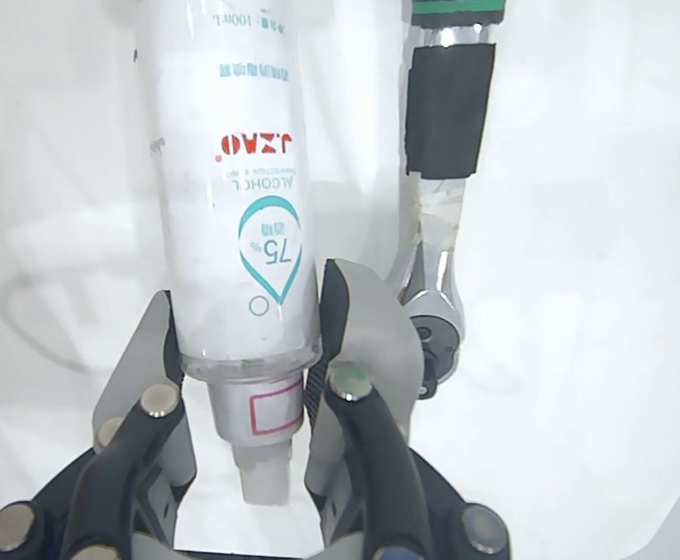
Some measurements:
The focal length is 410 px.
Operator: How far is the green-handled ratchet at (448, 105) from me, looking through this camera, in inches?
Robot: Looks like 4.9 inches.
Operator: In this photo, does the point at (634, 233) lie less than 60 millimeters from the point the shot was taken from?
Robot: No
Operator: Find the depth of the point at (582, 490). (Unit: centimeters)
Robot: Maybe 22.1 centimeters.
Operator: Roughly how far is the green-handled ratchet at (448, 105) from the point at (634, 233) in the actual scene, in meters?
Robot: About 0.081 meters apart.
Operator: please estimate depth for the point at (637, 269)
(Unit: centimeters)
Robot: It's 16.1 centimeters away.
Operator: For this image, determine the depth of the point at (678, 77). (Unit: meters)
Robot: Estimated at 0.130 meters.
